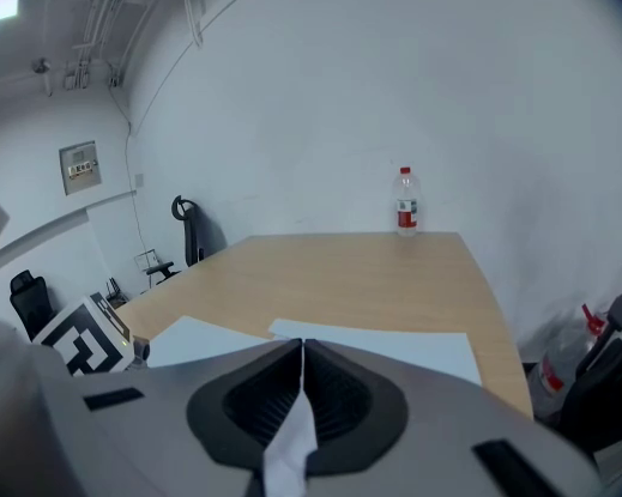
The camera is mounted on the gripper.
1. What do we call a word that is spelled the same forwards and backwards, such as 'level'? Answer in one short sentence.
It is called a palindrome.
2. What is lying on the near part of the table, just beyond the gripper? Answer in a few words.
White sheets of paper
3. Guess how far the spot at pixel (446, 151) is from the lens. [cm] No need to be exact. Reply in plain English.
46 cm, roughly.
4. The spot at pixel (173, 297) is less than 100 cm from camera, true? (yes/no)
yes
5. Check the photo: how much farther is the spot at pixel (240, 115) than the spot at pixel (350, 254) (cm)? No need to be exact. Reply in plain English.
I'd say 19 cm.
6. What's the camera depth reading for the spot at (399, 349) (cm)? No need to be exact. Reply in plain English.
Roughly 16 cm.
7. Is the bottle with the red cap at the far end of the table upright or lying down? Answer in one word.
Upright
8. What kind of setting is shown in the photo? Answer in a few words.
An indoor room with white walls
